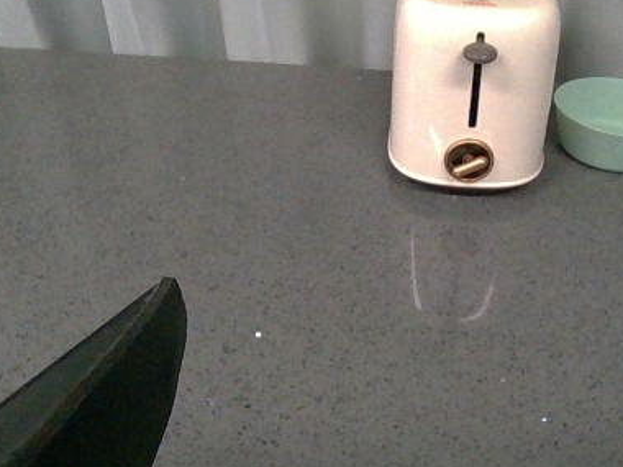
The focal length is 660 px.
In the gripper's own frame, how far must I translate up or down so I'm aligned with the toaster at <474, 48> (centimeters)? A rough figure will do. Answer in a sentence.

It's 9 cm down in the gripper's frame.

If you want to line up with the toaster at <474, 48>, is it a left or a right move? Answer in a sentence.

For the toaster at <474, 48>, it's right.

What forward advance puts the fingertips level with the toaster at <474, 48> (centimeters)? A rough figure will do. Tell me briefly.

About 37 cm along the axis.

